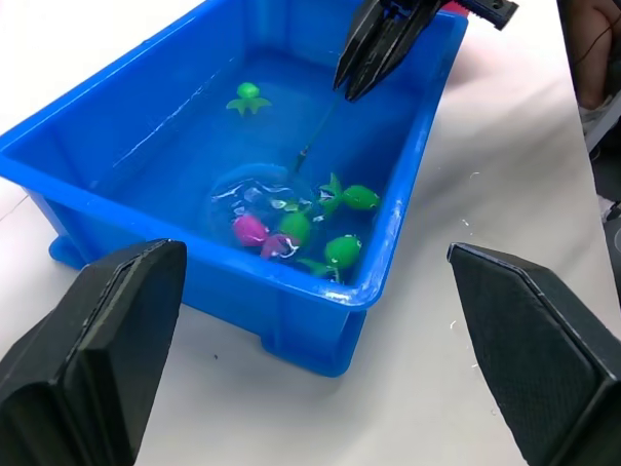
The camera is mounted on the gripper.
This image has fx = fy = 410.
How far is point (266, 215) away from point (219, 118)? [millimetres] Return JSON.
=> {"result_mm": 114}
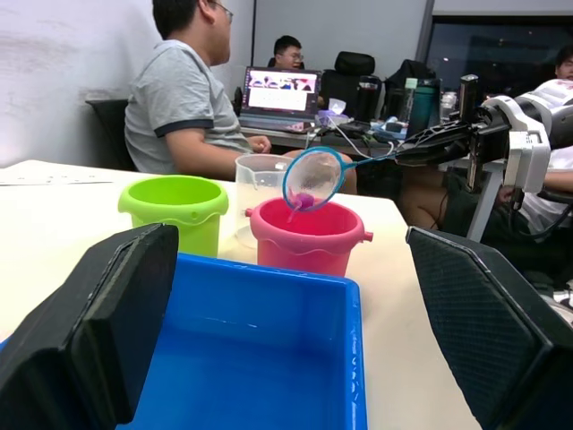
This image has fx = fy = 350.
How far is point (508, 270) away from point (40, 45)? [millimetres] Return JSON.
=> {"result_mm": 1103}
